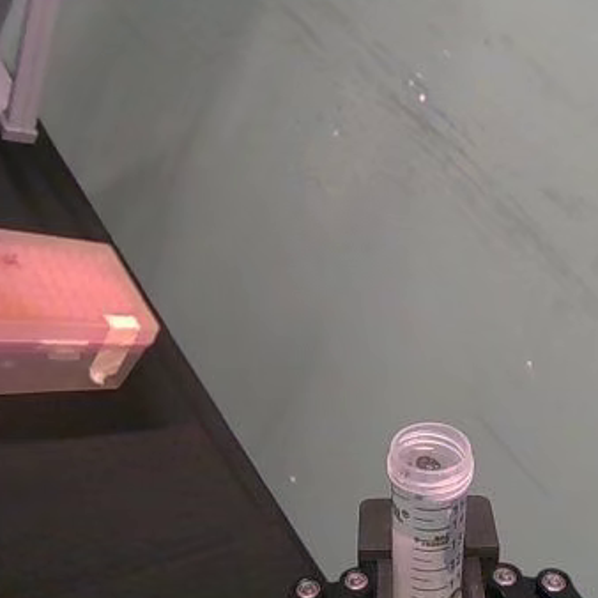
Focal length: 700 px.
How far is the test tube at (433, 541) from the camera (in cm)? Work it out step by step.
Actual size ≈ 1.4 cm
Edges: (393, 541), (462, 541)
Size in the image = 462 - 393 = 69 px
Depth = focal length * actual size / size in the image = 700 * 1.4 / 69 = 14.2 cm
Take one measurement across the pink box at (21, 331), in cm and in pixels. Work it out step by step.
Actual size ≈ 9.4 cm
Edges: (13, 392), (35, 234)
Size in the image = sqrt((35 - 13)^2 + (392 - 234)^2) = 160 px
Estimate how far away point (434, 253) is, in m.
0.822
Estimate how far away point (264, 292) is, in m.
0.979
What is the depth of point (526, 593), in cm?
13.2
